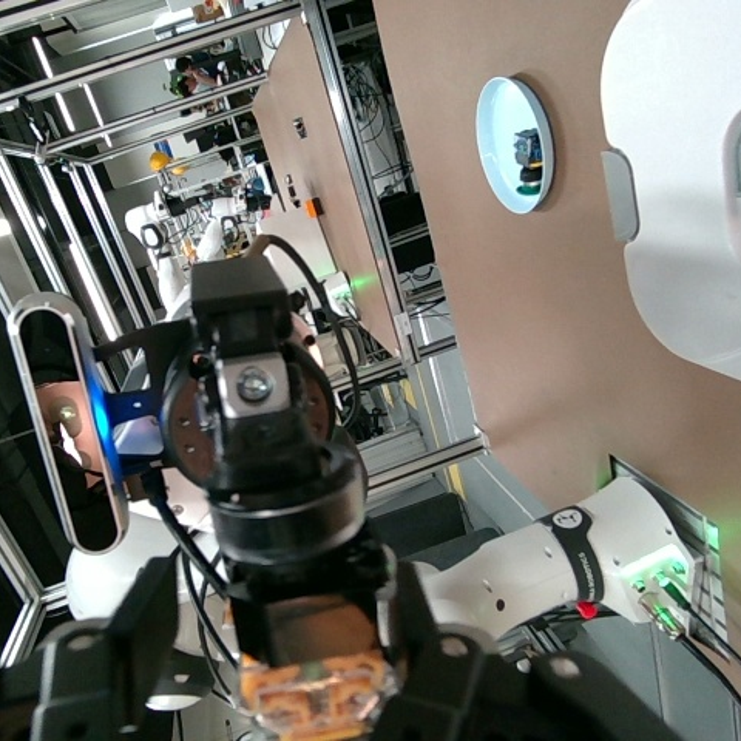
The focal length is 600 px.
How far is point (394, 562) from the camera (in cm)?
15.1
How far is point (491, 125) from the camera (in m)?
0.838
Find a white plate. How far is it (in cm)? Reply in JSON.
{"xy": [510, 108], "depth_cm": 77.6}
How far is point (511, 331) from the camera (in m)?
1.064
